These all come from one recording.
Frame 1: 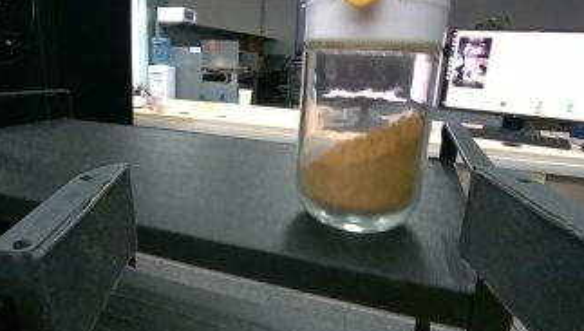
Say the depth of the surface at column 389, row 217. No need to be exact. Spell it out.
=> one hundred sixty-one millimetres
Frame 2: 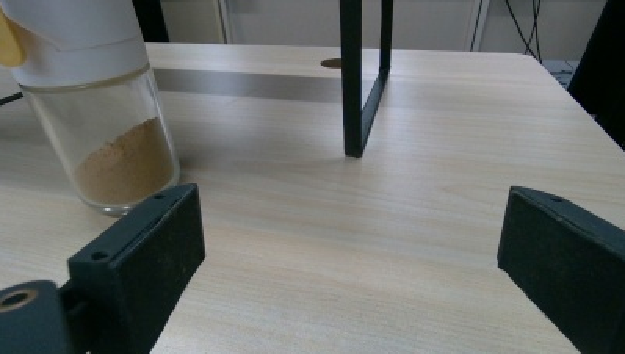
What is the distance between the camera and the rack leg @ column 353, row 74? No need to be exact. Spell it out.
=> one hundred seventy-eight millimetres
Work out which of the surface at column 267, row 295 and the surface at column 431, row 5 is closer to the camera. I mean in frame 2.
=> the surface at column 267, row 295
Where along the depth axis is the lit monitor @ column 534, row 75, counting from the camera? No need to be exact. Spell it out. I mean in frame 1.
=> one thousand seven hundred forty-four millimetres
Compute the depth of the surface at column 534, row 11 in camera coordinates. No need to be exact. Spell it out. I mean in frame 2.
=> one thousand one hundred thirty-three millimetres
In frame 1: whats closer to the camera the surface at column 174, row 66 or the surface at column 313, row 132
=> the surface at column 313, row 132
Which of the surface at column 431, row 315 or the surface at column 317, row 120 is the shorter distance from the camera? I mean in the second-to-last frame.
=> the surface at column 431, row 315
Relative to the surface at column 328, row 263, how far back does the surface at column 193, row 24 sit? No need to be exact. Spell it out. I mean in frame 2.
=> one thousand three hundred seventy-five millimetres
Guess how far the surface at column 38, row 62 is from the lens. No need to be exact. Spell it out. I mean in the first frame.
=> one thousand two hundred one millimetres
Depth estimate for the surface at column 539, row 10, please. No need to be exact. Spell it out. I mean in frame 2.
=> one thousand one hundred twenty-six millimetres
